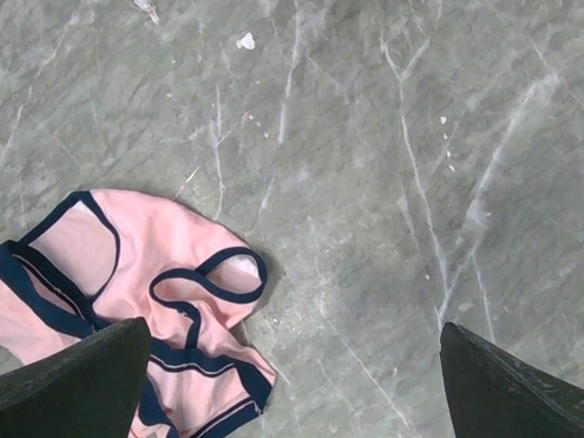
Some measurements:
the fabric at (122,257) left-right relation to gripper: left
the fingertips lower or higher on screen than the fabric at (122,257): lower
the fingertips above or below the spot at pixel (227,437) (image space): above
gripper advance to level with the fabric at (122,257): 14 cm
